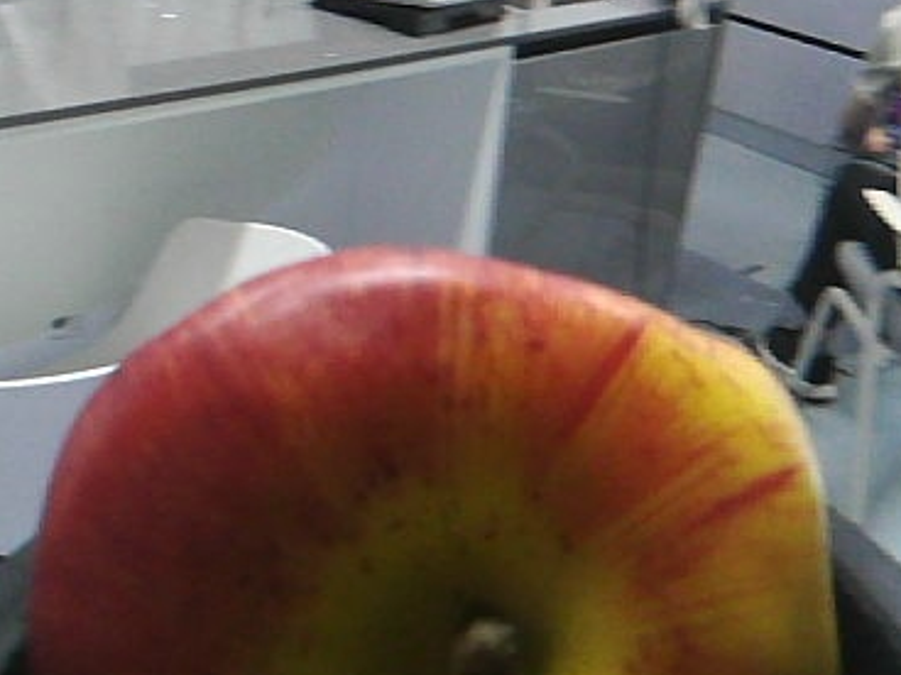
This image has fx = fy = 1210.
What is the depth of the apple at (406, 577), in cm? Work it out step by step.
Physical size ≈ 6.0 cm
Opposite edges: (33, 577), (828, 577)
Size in the image = 828 - 33 = 795 px
Depth = focal length × physical size / size in the image = 1210 × 6.0 / 795 = 9.1 cm
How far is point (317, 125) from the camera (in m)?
1.767
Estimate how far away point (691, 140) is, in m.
2.326
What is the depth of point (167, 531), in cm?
9.0
